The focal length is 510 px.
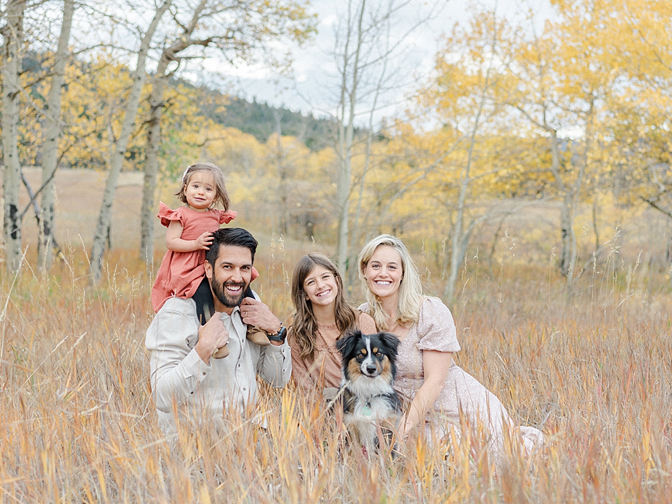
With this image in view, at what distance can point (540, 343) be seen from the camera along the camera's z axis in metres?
4.20

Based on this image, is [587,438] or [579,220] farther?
[579,220]

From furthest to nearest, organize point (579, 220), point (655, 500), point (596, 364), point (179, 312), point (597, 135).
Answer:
point (579, 220) → point (597, 135) → point (596, 364) → point (179, 312) → point (655, 500)

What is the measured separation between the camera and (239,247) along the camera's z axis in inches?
102

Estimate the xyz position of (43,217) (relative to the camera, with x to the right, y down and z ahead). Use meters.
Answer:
(-4.95, -0.59, 8.53)

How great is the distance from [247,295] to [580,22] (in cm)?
1466

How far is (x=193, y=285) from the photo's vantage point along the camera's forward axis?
2.64m

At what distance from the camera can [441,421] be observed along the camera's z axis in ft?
8.57

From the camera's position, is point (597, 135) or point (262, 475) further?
point (597, 135)

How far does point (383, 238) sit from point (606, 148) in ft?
41.7

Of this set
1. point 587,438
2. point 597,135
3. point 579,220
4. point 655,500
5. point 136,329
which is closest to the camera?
point 655,500

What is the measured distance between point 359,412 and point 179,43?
904 centimetres

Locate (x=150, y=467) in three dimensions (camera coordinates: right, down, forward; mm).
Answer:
(-659, 765, 1792)

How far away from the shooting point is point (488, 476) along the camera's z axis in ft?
6.00

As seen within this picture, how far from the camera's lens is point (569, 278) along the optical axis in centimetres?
542

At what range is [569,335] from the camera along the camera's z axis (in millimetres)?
4444

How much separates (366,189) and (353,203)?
1030cm

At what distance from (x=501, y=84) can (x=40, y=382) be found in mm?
10580

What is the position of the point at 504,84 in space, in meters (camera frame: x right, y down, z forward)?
(3.65, -3.65, 11.12)

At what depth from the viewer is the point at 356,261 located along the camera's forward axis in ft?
23.8

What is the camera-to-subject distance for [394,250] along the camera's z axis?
312 cm

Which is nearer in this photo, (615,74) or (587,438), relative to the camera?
(587,438)

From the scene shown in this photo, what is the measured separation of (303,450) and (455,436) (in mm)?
643
